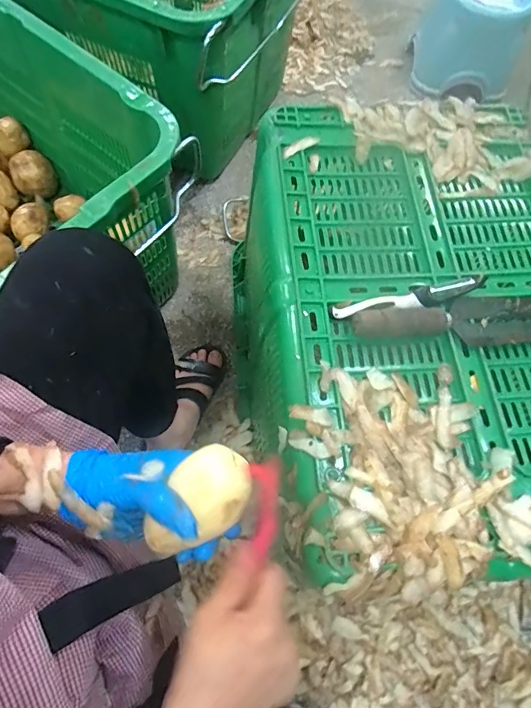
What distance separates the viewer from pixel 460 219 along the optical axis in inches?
20.38

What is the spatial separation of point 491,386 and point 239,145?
2.524 feet

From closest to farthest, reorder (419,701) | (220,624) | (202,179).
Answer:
(220,624), (419,701), (202,179)

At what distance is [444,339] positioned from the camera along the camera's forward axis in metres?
0.450

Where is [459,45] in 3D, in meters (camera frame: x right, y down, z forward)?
(0.427, -0.679, 0.933)

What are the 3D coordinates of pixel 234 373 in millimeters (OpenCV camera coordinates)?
(-57, 36, 790)

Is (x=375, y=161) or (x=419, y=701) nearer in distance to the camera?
(x=375, y=161)

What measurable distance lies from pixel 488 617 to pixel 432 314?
529 mm

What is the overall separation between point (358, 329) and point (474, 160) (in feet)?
0.976

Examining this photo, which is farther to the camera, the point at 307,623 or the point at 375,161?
the point at 307,623

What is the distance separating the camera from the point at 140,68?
0.799 m

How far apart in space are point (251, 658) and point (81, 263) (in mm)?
314

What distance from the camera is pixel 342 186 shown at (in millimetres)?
530

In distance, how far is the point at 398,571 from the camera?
358 millimetres

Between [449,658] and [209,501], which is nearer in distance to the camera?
[209,501]

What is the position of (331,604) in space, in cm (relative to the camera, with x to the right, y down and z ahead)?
(9.6, 36.4, 61.5)

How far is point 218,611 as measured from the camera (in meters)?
0.287

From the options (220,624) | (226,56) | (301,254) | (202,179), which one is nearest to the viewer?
(220,624)

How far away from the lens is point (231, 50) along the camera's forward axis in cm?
68.4

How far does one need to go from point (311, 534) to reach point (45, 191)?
832 mm

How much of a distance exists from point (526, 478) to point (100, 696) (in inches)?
15.94

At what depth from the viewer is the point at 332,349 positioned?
1.444 feet

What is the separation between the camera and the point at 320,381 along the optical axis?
42.4cm
